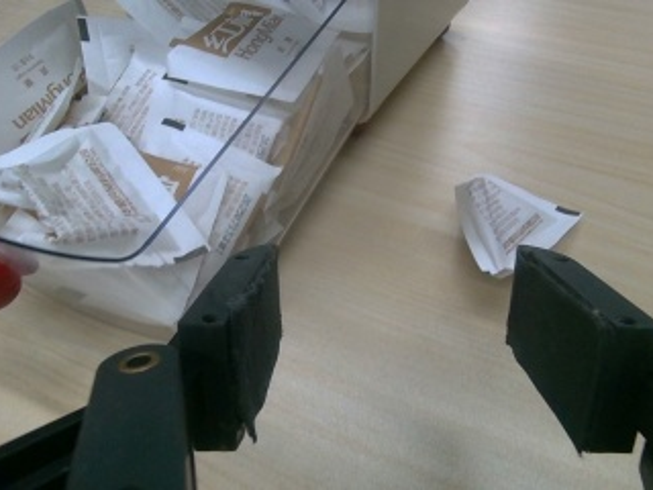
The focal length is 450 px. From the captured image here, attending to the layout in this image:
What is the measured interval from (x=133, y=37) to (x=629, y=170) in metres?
0.23

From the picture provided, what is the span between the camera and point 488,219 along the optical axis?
154mm

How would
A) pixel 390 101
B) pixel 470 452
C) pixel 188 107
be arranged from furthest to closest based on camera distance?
pixel 390 101
pixel 188 107
pixel 470 452

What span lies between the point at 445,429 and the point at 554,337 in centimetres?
6.6

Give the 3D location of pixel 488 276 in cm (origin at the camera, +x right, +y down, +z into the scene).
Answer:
(6.3, 1.2, 16.7)

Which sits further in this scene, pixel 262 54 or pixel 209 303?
pixel 262 54

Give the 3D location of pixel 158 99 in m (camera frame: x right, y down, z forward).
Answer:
(-0.060, -0.052, 0.162)

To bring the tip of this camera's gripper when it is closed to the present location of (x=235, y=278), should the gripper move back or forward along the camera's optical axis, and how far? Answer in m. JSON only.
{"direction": "back", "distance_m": 0.027}

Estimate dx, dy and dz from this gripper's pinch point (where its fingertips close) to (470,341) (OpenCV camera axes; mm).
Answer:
(34, 27, 38)

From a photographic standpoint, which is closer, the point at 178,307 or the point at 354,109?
the point at 178,307

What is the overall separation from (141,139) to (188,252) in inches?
2.08

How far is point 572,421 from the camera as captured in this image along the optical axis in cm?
7.3

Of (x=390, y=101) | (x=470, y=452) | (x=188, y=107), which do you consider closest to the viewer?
(x=470, y=452)

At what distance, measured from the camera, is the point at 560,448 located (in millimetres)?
127

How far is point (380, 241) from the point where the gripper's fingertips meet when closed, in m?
0.07

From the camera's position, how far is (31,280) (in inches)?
5.84

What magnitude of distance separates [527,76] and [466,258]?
0.502 feet

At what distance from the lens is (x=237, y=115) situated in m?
0.16

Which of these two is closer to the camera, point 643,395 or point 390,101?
point 643,395

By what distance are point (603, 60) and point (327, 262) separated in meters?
0.24

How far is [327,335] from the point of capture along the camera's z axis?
0.504ft

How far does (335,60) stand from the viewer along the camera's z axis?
6.15 inches

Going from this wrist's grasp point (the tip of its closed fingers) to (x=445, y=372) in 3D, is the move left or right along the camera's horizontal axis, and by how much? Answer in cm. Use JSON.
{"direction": "right", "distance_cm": 2.3}

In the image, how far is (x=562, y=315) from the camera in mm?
76

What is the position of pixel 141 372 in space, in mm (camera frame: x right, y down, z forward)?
(-26, 18, 64)

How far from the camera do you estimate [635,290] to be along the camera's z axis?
161mm

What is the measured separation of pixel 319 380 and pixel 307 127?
0.08m
